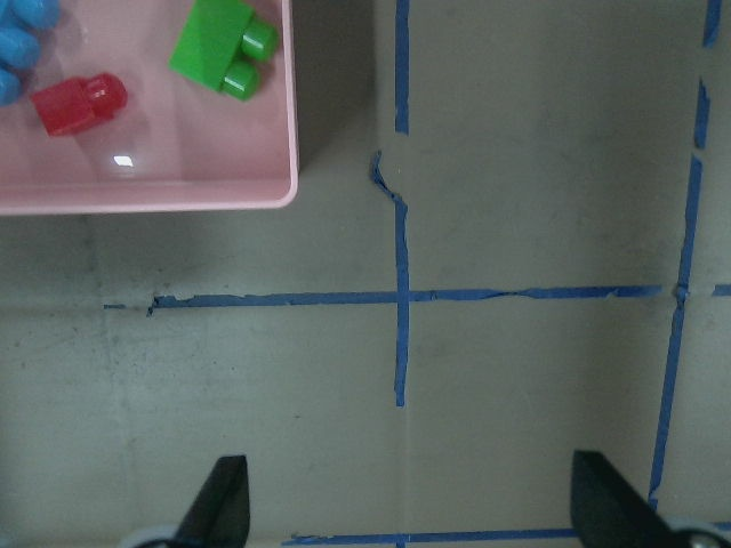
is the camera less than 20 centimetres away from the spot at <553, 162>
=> nope
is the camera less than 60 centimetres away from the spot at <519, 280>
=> yep
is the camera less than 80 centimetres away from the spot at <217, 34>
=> yep
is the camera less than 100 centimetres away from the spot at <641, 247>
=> yep
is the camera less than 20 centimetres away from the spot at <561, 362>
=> nope
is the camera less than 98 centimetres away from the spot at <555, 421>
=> yep
